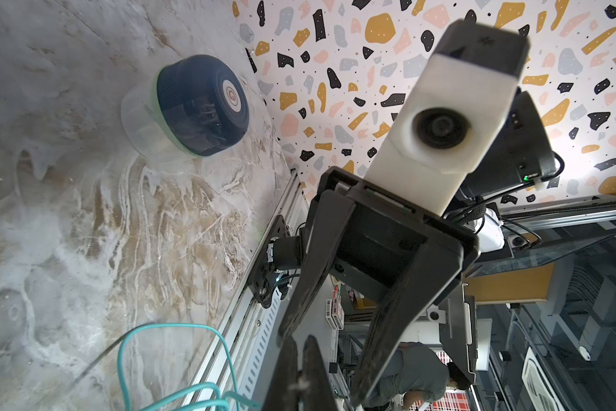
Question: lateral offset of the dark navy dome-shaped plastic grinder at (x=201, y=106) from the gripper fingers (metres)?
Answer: I'd say 0.092 m to the left.

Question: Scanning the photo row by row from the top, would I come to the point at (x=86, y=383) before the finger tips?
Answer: No.

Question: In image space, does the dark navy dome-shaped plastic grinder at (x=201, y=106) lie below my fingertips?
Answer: No.

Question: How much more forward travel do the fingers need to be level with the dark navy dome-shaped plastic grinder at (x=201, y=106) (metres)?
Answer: 0.174 m.

